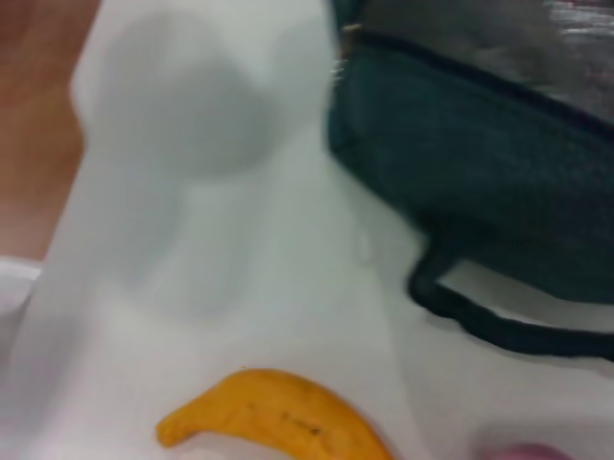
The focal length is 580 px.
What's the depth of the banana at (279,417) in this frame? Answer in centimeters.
27.5 centimeters or so.

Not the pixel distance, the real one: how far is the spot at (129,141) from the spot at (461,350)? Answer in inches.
approx 9.7 inches

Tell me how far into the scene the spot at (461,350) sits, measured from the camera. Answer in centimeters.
Approximately 32.1 centimeters.

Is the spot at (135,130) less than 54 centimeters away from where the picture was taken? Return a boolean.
true

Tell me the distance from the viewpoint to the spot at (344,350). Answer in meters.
About 0.323 meters from the camera.

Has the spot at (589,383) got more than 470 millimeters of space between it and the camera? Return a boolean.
false

